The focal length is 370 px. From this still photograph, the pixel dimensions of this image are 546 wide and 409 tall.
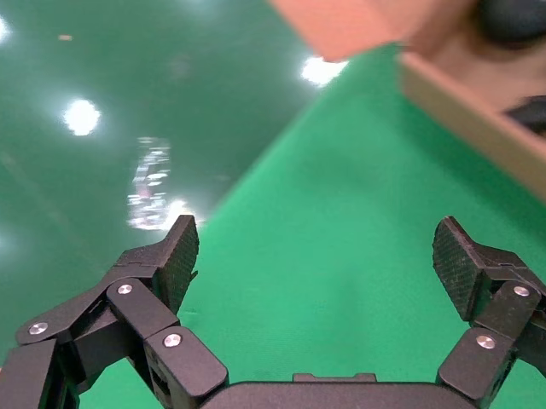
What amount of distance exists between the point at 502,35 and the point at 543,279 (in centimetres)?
15.8

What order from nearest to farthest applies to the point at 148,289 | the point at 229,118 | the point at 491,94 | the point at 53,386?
the point at 53,386 → the point at 148,289 → the point at 491,94 → the point at 229,118

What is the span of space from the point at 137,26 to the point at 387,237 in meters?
0.318

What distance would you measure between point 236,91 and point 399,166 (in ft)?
0.509

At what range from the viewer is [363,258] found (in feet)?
0.870

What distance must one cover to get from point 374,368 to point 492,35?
0.778 feet

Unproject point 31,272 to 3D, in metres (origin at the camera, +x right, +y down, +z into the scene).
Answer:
(-0.229, 0.065, 0.364)

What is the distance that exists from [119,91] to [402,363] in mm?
345

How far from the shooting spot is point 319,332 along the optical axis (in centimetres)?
26.6

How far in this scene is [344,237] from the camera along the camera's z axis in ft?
0.893

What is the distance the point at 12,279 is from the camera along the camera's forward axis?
0.369 meters

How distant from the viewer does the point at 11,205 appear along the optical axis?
0.388 metres

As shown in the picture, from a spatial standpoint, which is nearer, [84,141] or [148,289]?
[148,289]

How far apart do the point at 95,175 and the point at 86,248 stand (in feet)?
0.225

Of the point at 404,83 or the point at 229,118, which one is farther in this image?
the point at 229,118

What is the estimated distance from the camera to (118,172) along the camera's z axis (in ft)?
1.158

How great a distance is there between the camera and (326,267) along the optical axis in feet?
0.894

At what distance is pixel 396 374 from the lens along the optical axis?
245mm

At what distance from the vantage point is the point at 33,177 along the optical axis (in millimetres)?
385

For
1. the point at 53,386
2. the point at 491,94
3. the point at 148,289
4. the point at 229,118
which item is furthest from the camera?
the point at 229,118

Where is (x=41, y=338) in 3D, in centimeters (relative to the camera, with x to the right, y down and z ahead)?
(-5.5, 3.2, 9.0)

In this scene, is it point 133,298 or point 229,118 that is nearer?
point 133,298

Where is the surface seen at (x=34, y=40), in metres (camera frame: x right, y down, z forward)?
(-0.261, -0.180, 0.421)
